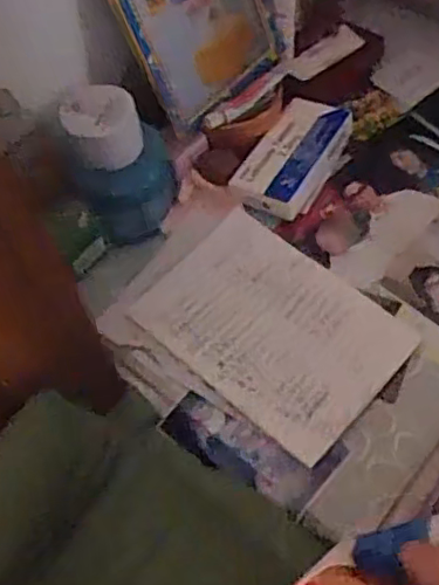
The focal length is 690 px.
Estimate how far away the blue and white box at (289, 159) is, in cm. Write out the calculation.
Edges: (330, 105), (259, 209)
Real size ~ 11.2 cm
Size in pixels = sqrt((330 - 259)**2 + (209 - 105)**2) = 126 px
Depth = focal length * real size / size in pixels = 690 * 11.2 / 126 = 61.3 cm
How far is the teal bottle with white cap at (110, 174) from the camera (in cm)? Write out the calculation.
Edges: (87, 85), (149, 238)
Real size ~ 13.4 cm
Size in pixels = sqrt((149 - 87)**2 + (238 - 85)**2) = 165 px
Depth = focal length * real size / size in pixels = 690 * 13.4 / 165 = 56.0 cm
